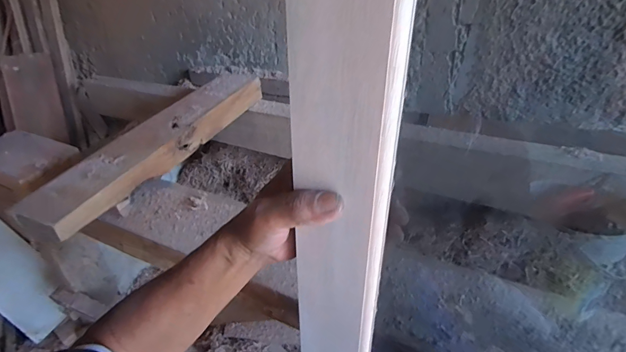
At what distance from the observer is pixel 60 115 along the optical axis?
4.210 ft

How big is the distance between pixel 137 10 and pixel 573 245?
1.523 metres

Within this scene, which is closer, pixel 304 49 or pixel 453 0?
pixel 304 49

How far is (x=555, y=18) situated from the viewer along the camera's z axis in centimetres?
78.7

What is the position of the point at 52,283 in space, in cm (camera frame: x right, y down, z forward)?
(-84.8, 35.1, 115.6)

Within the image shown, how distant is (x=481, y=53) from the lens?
0.877m

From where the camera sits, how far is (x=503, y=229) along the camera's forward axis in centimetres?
99.4

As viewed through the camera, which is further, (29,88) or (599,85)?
(29,88)

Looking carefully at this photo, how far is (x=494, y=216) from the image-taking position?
3.277 ft

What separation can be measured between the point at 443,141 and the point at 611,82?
39.3cm

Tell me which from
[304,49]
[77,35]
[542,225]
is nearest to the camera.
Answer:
[304,49]

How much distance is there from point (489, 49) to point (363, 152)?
0.776 metres

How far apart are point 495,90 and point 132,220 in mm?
850

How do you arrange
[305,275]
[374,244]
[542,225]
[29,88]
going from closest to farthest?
[374,244] < [305,275] < [542,225] < [29,88]

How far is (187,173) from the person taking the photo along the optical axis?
138.3cm

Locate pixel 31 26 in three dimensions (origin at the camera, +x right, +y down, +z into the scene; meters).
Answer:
(-1.015, -0.537, 1.248)

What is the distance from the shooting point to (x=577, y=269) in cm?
95.1

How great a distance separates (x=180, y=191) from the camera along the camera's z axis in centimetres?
68.5

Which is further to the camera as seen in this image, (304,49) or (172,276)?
(172,276)

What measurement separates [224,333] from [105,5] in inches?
49.98

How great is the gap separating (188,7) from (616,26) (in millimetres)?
1117

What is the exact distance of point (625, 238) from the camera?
1.104 meters

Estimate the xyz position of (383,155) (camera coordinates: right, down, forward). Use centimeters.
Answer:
(4.4, -1.3, 23.9)
